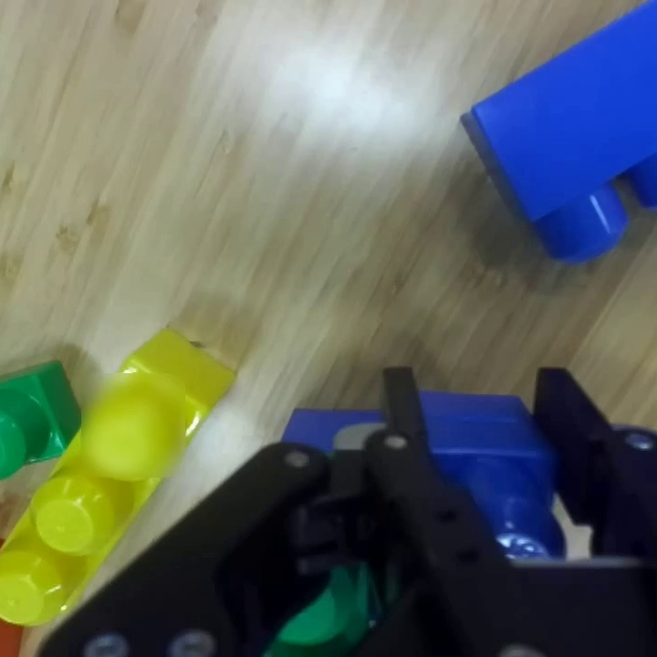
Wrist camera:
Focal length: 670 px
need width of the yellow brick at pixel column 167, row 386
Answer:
28 mm
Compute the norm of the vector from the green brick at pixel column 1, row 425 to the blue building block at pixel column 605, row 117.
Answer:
204 mm
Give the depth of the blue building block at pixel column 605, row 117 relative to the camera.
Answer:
186 mm
